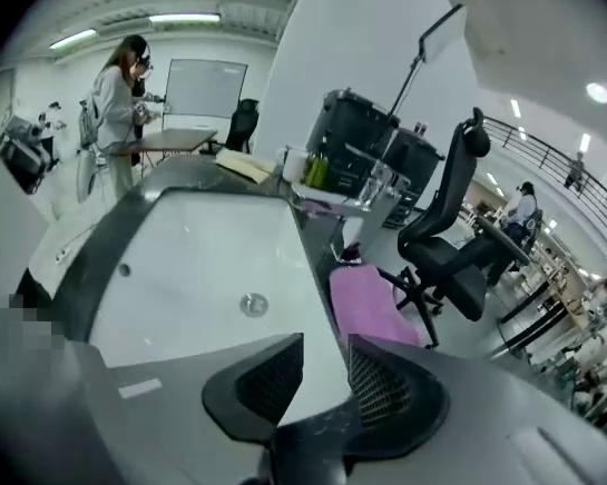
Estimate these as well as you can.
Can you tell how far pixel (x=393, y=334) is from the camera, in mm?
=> I'd estimate 185 millimeters.
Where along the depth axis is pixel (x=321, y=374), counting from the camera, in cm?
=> Close to 15.1 centimeters.
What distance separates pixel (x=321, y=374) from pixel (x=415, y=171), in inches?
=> Around 74.5 inches, point to point.
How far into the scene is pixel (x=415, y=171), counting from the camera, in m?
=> Roughly 1.418 meters.
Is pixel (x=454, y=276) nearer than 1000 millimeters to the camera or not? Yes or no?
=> Yes
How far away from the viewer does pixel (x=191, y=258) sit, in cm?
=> Estimated at 22.5 centimeters.
